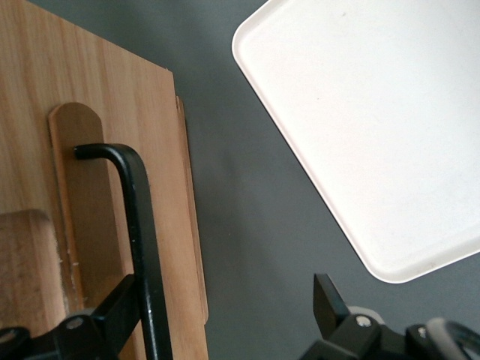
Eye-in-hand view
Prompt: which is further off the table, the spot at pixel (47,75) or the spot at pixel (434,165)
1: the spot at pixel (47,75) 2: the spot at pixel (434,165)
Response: 1

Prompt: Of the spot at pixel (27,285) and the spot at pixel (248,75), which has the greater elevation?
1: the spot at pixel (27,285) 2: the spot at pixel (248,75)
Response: 1

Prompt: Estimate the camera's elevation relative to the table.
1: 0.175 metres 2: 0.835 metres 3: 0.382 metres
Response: 3

